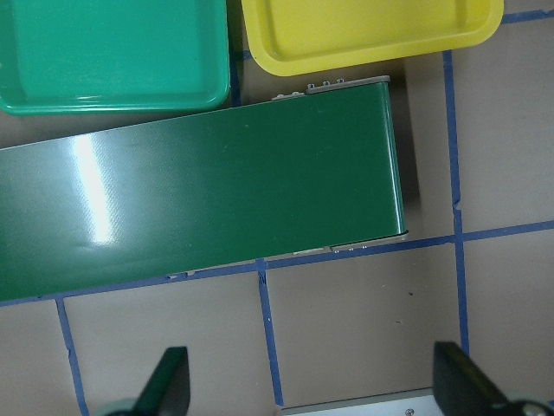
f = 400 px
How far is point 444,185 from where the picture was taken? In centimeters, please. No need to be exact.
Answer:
Around 47 cm
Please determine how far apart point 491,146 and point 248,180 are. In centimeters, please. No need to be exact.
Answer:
Around 29 cm
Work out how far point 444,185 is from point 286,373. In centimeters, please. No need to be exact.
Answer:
Around 30 cm
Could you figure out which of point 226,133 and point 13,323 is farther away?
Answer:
Point 13,323
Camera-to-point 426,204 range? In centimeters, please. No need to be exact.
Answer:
Around 47 cm
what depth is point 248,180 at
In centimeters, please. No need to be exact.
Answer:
Around 39 cm
